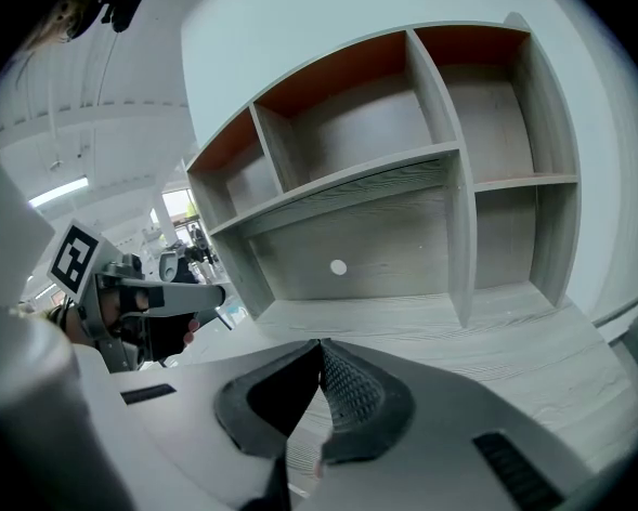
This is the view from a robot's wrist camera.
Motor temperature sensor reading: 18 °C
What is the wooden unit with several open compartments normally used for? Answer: Storing and displaying items
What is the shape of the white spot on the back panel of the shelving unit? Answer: The white spot is round.
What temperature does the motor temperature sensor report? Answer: 18 °C
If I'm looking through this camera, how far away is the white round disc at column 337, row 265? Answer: 48.3 centimeters.
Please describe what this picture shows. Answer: The picture shows a gripper with dark, textured fingertips in front of an empty, light wood-grain desk and shelving unit, with another hand-held device bearing a black-and-white square marker on the left.
